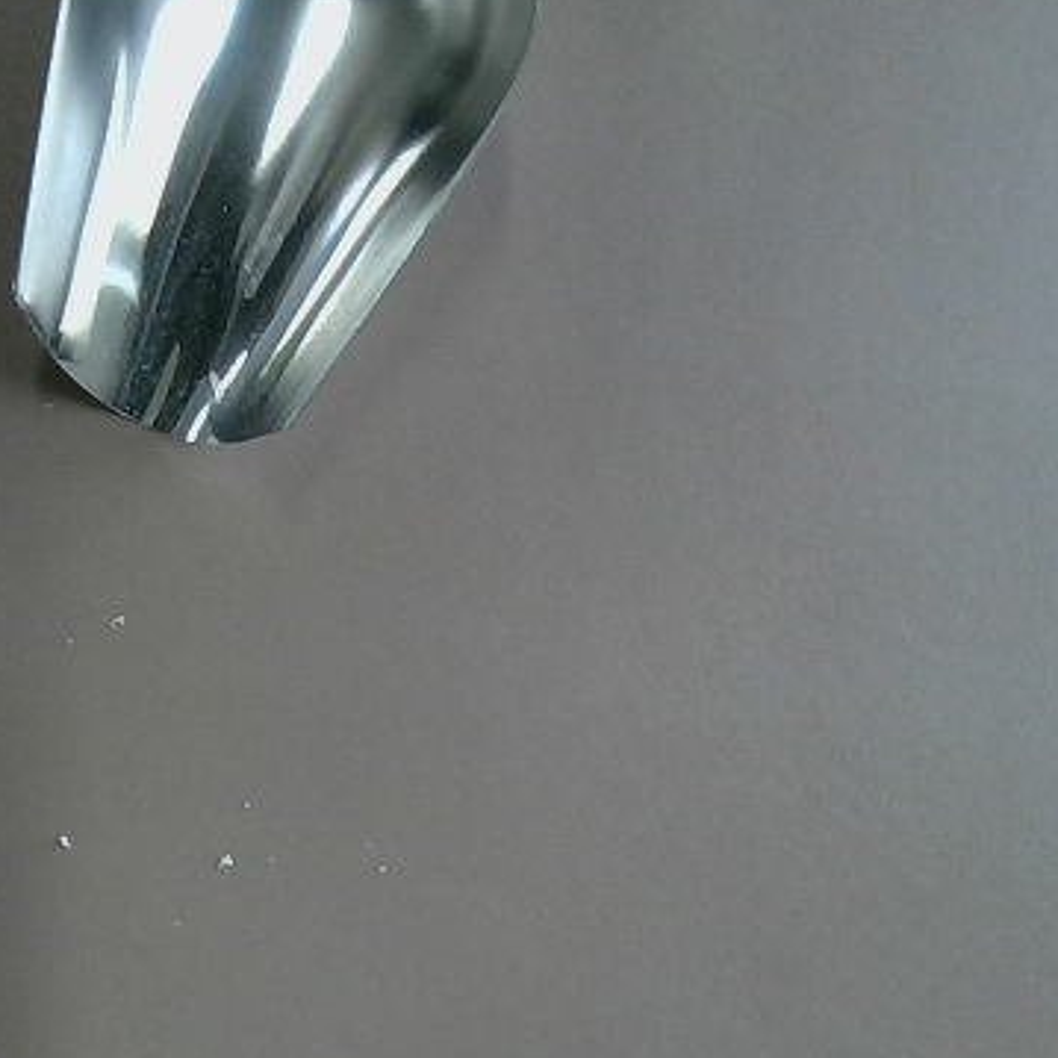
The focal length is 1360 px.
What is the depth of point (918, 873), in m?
0.345
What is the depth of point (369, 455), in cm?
33.1
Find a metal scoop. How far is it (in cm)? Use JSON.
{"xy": [257, 181], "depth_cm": 31.4}
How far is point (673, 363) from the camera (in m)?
0.334
